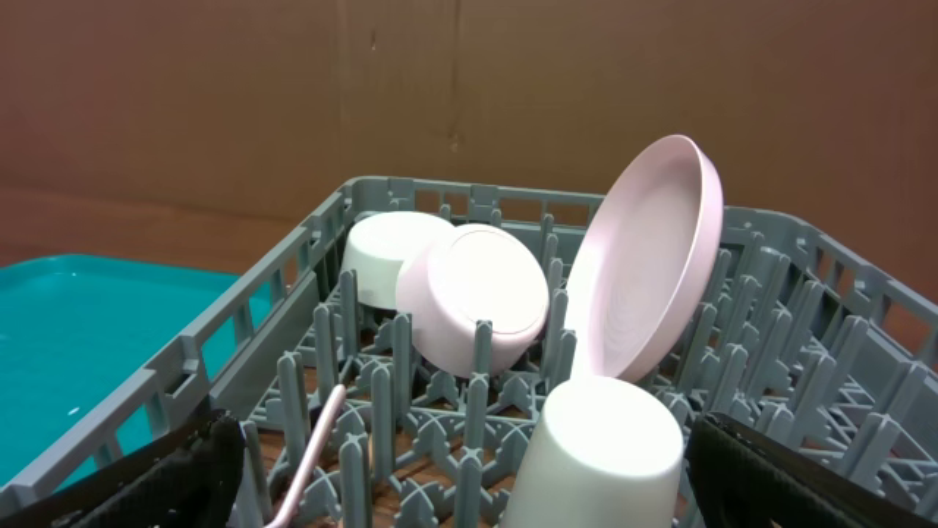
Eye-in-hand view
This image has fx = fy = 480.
Relative to where the jaws point in the wrist view, the cup seen at (597,481) is 7.6 centimetres down.
With respect to the fingers, the cup seen at (597,481) is located on the right.
The approach depth from the fingertips to the cup seen at (597,481) is about 5.5 centimetres.
